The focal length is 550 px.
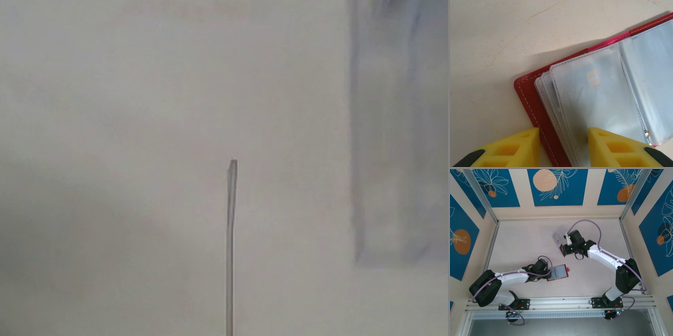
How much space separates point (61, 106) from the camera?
1.006 ft

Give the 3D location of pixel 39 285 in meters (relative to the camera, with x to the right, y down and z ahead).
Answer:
(-0.097, 0.062, 0.282)

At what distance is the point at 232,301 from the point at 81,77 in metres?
0.15

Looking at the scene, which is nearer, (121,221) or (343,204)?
(343,204)

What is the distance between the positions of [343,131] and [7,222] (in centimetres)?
18.6

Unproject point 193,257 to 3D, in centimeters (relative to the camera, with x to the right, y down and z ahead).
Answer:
(-1.4, 4.3, 25.7)

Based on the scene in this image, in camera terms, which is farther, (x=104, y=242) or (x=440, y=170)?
(x=104, y=242)

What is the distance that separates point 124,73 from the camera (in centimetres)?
29.8

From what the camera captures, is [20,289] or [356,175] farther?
[20,289]

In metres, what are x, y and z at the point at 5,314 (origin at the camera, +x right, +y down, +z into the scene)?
(-0.118, 0.078, 0.285)

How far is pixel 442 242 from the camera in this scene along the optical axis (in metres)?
0.22

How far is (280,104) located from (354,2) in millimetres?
58

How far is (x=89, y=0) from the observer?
319 millimetres

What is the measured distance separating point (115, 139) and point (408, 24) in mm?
152

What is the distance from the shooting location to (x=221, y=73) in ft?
0.91

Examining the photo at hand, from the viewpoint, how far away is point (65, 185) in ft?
0.96

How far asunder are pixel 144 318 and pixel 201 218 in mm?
55

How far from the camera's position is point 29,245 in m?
0.29

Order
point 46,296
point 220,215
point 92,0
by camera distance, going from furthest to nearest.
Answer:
point 92,0 → point 46,296 → point 220,215

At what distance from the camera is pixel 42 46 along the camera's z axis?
0.32 metres

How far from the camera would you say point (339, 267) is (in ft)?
0.76

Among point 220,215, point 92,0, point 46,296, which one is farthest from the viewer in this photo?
point 92,0

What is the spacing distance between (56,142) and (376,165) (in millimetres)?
171
